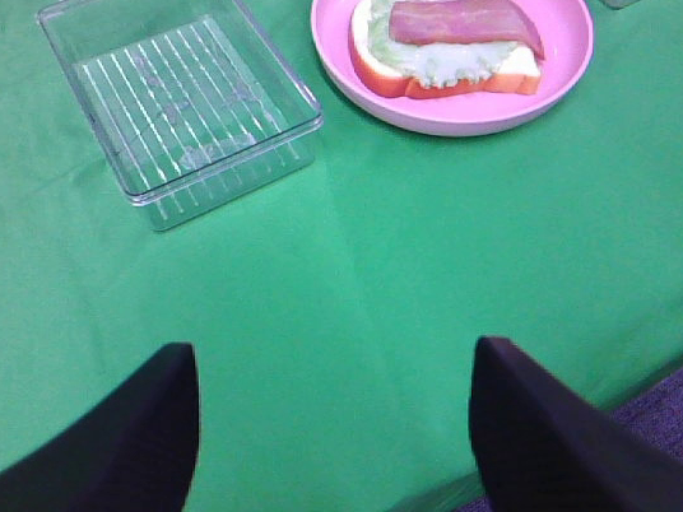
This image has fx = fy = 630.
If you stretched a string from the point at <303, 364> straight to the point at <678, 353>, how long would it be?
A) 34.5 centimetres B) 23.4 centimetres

B

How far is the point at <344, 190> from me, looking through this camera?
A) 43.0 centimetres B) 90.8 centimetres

A

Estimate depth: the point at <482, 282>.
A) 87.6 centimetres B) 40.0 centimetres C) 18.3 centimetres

B

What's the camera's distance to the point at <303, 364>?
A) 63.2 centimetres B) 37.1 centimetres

B

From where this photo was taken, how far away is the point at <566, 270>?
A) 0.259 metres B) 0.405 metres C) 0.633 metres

B

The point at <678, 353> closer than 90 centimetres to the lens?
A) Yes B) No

A

